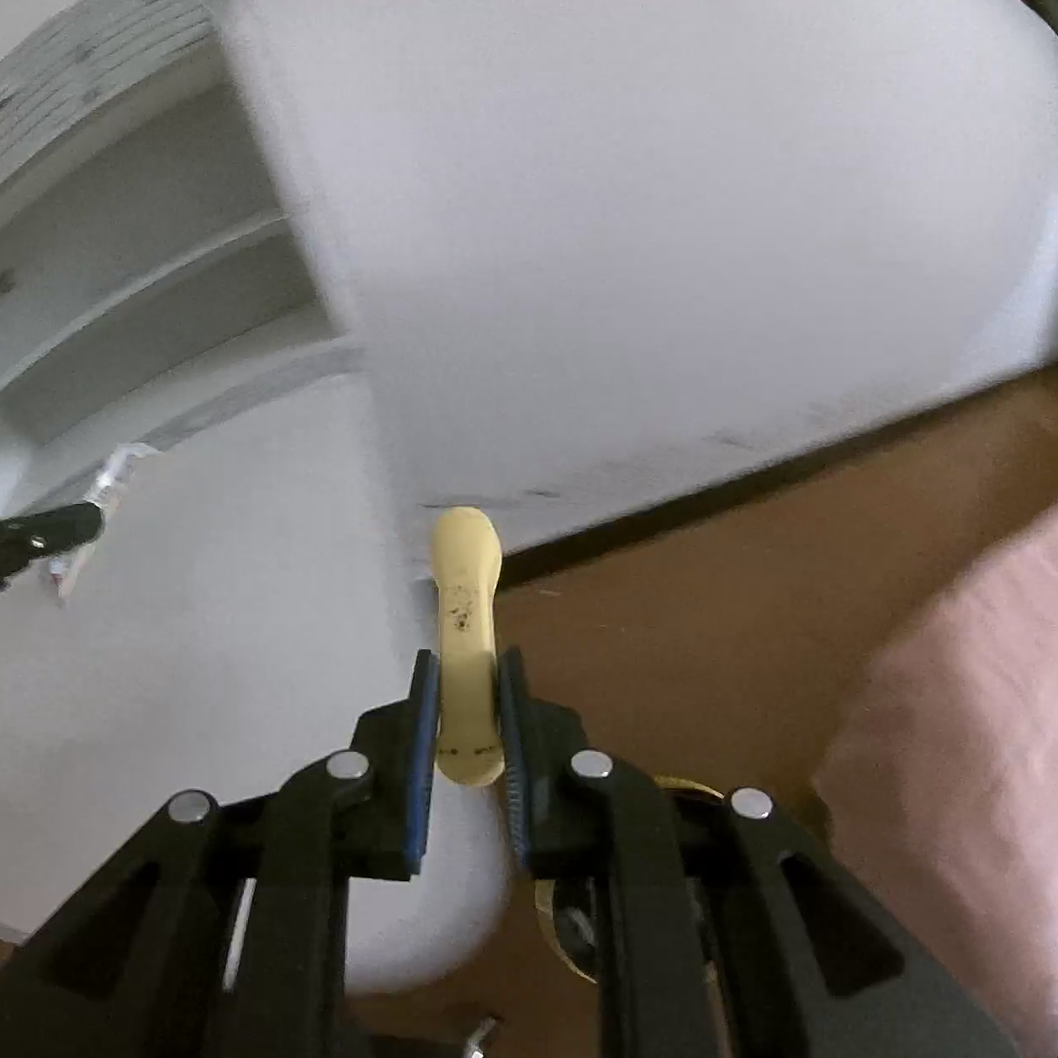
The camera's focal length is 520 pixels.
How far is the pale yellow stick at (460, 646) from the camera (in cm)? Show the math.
Actual span ~ 1.4 cm
Endpoints: (438, 647), (497, 646)
Apparent span = sqrt((497 - 438)**2 + (647 - 646)**2) = 59 px
Depth = focal length * actual span / apparent span = 520 * 1.4 / 59 = 12.3 cm
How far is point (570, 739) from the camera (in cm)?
8.8
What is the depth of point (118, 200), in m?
0.357
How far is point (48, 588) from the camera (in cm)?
31.4
